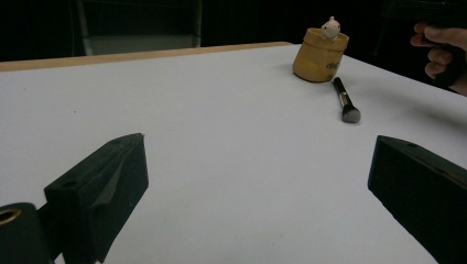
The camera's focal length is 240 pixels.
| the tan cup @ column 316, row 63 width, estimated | 7.3 cm |
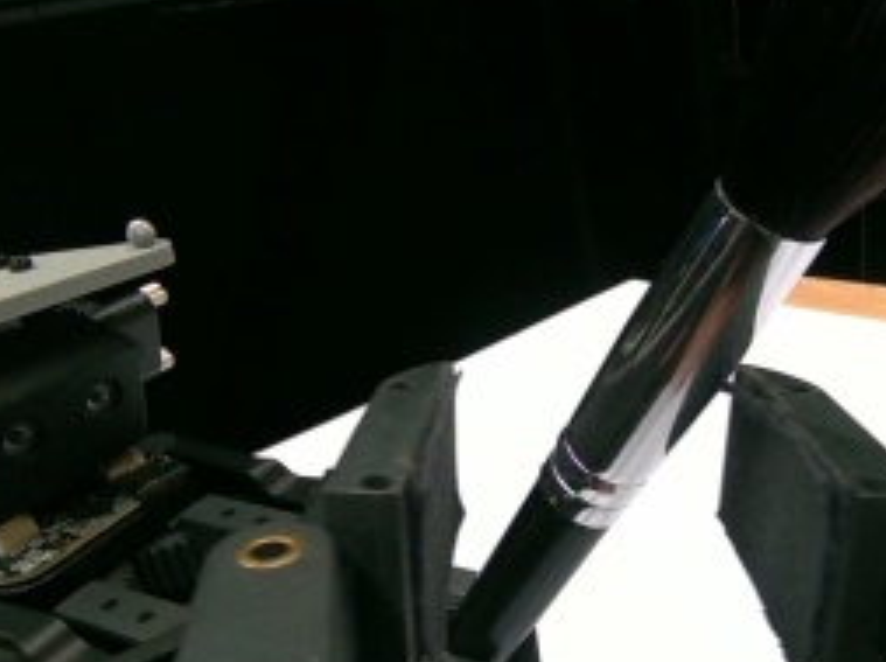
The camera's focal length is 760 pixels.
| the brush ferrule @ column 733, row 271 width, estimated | 1.2 cm |
